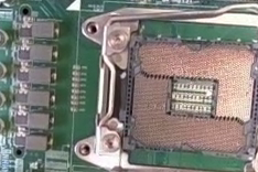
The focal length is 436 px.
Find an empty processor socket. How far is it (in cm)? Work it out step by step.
Position in the image: (190, 97)
Edges: (126, 92), (257, 101)
Apparent size = √((257 − 126)² + (101 − 92)²) = 131 px
True size ≈ 5.8 cm
Distance = focal length × true size / apparent size = 436 × 5.8 / 131 = 19.3 cm
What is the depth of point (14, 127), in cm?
20.7
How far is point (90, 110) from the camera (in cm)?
20.1
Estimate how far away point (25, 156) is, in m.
0.21
